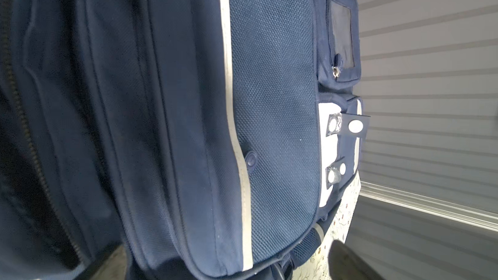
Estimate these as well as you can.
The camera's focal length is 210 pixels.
Q1. how much do we translate the arm in the plane perpendicular to the gripper's axis to target the bag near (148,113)
Round it.
A1. 0.04m to the left and 0.05m up in the gripper's frame.

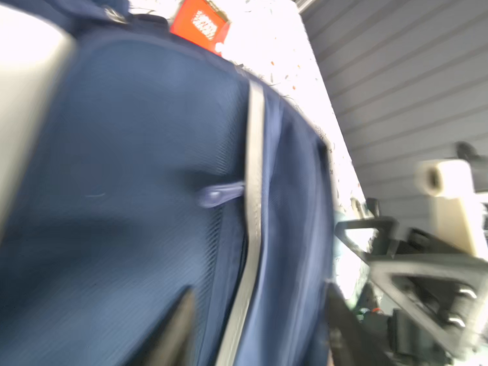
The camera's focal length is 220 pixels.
Q2. how much do we translate the arm in the plane perpendicular to the gripper's axis to target the bag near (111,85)
Round it.
A2. 0.08m to the left and 0.07m up in the gripper's frame.

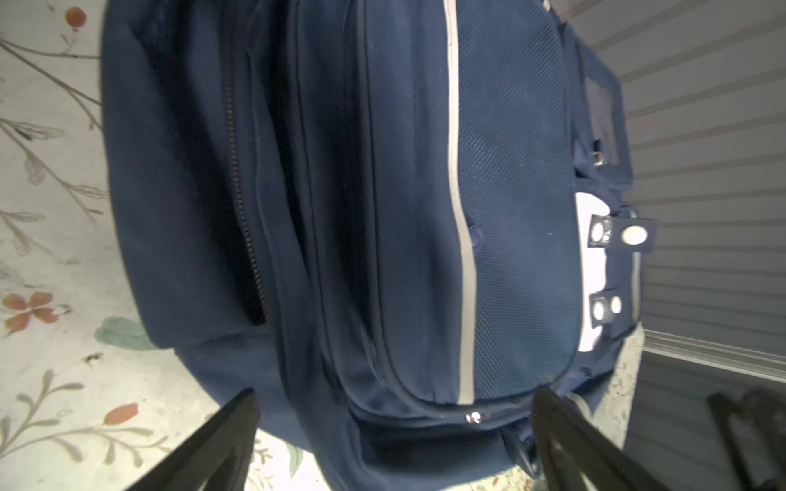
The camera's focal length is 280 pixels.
Q3. how much do we translate the arm in the plane perpendicular to the gripper's axis to target the bag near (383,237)
Round it.
A3. 0.00m to the left and 0.04m up in the gripper's frame.

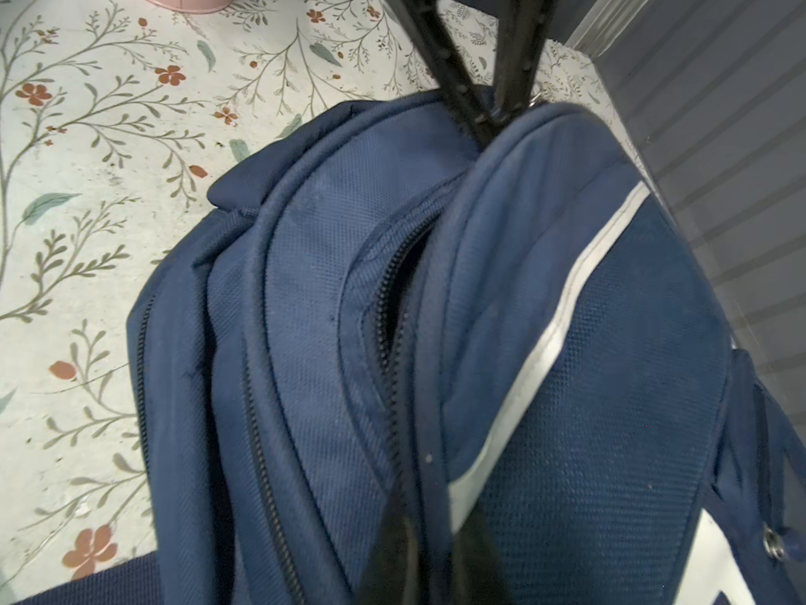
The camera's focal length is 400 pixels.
Q4. how much do we translate the arm in the plane perpendicular to the gripper's axis to target the bag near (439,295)
Round it.
A4. 0.00m to the right and 0.04m up in the gripper's frame.

